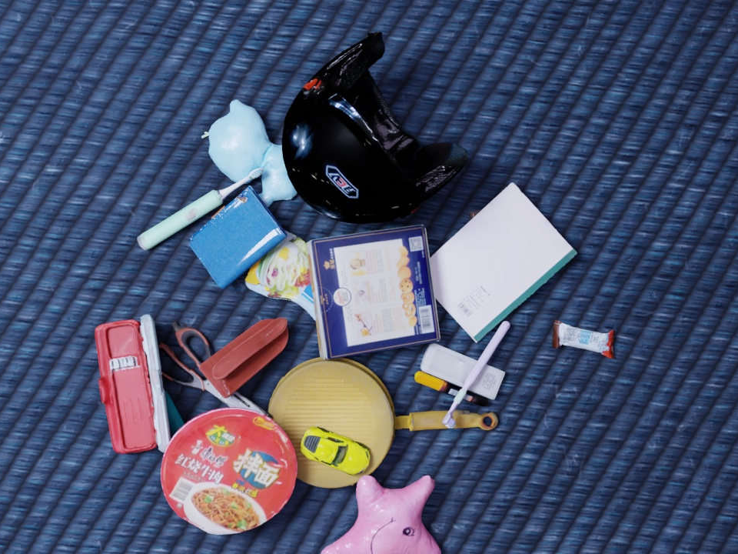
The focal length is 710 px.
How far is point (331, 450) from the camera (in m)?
1.016
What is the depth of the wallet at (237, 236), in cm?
107.5
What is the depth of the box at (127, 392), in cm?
105.4
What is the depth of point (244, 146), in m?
1.070
